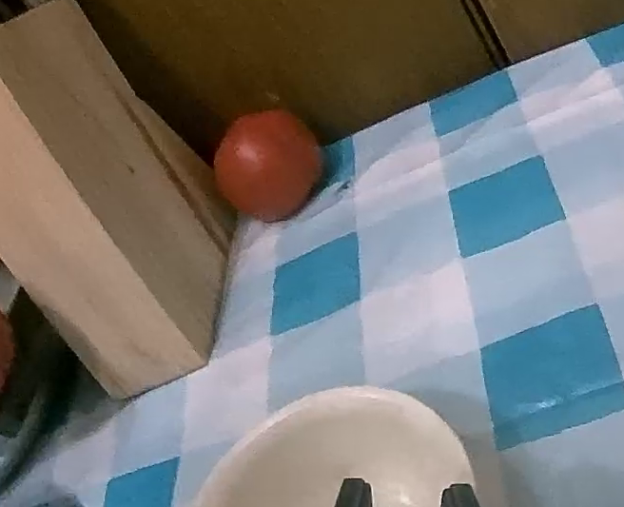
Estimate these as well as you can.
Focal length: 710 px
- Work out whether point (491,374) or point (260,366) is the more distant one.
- I'd go with point (260,366).
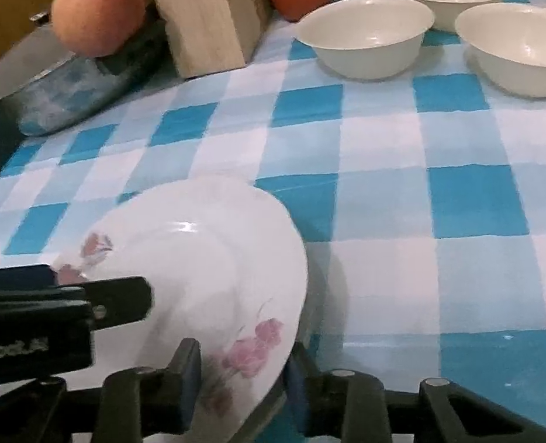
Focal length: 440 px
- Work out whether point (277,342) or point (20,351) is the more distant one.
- I'd go with point (277,342).
